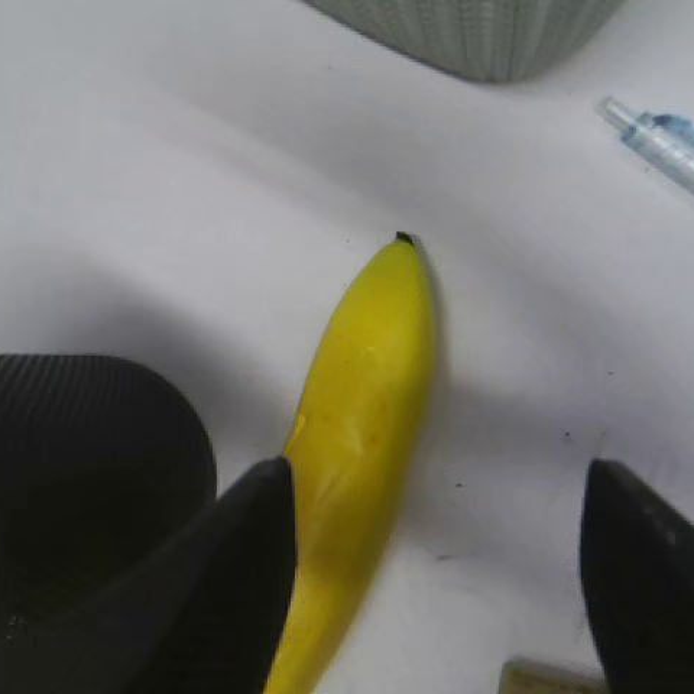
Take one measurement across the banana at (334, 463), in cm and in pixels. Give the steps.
True size ≈ 3.5 cm
Endpoints: (284, 449), (406, 483)
Apparent size = √((406 - 284)² + (483 - 449)²) = 127 px
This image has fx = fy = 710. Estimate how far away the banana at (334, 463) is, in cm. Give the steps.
Distance from the camera = focal length × true size / apparent size = 710 × 3.5 / 127 = 19.6 cm
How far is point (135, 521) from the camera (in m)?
0.154
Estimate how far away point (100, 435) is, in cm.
15.7
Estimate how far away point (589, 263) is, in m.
0.211
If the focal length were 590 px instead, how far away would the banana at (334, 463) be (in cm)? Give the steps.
Distance from the camera = focal length × true size / apparent size = 590 × 3.5 / 127 = 16.3 cm
